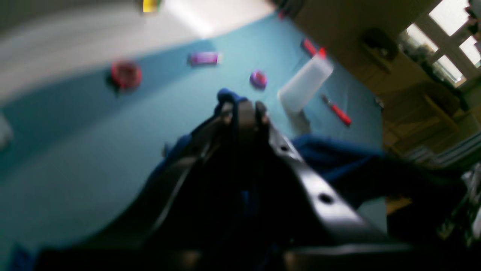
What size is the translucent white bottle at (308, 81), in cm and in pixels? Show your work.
True size ≈ 16.2 cm
Edges: (283, 107), (329, 61)
Size in the image = √((329 - 283)² + (107 - 61)²) = 65 px
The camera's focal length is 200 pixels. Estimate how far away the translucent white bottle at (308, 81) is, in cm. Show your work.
Distance from the camera = focal length · true size / size in the image = 200 · 16.2 / 65 = 49.8 cm
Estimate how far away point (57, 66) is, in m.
0.310
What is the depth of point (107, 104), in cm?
31.5
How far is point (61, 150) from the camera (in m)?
0.253
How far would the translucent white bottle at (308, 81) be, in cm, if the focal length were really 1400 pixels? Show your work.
Distance from the camera = focal length · true size / size in the image = 1400 · 16.2 / 65 = 348.9 cm
